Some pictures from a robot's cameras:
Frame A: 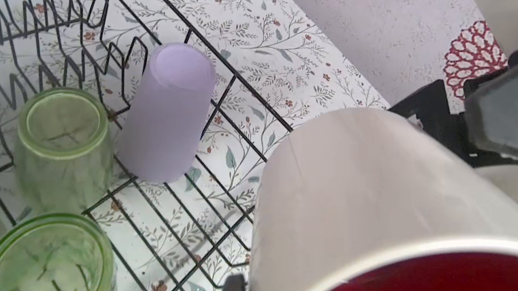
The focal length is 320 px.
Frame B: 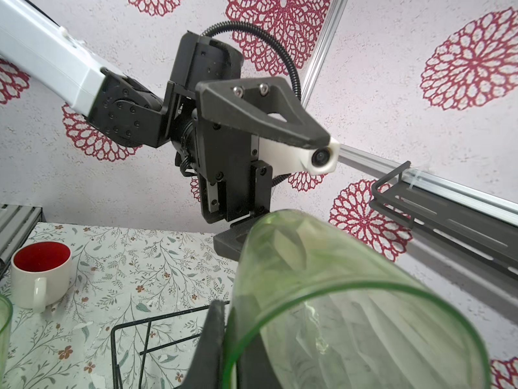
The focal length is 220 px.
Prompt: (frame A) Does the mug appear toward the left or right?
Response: right

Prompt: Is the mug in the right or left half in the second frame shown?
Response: left

